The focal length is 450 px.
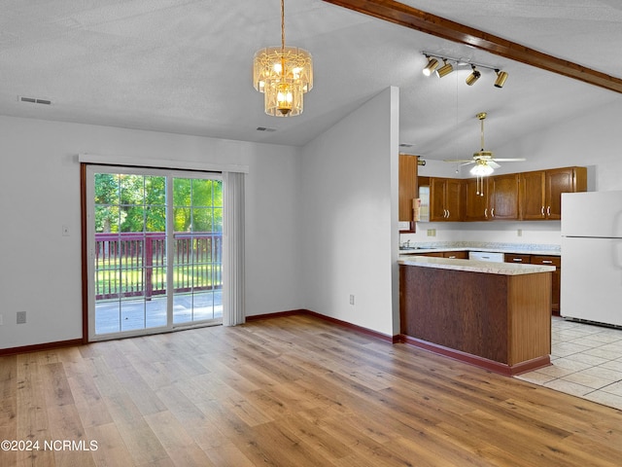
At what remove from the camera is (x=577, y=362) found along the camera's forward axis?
418 centimetres

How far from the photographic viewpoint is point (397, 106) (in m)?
4.93

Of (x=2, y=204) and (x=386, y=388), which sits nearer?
(x=386, y=388)

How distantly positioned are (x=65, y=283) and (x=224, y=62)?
290cm

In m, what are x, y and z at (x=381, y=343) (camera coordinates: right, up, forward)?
(0.77, -1.20, 4.90)

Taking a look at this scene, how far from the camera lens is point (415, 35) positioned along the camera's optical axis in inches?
155

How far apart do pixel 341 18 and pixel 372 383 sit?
9.74 feet

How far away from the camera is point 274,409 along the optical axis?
3.21 metres

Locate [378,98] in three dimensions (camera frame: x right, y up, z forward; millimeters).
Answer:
(757, 1509, 5031)

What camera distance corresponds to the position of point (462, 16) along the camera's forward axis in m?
3.48

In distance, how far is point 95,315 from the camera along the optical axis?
507 cm

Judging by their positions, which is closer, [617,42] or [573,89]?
[617,42]

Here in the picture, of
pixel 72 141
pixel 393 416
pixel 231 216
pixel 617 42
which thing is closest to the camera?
pixel 393 416

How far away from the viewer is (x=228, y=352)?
182 inches

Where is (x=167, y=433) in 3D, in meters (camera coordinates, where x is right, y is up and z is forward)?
(-0.91, -1.27, 2.85)

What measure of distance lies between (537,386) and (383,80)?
10.6 ft

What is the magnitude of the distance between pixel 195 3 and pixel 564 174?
5.39m

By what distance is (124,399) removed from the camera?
340 cm

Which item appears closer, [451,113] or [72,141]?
[72,141]

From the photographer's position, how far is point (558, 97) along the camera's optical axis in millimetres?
5703

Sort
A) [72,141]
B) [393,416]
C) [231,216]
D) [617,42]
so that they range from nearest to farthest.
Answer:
[393,416]
[617,42]
[72,141]
[231,216]

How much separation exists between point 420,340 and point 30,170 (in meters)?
4.43

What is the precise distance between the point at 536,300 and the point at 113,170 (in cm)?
463
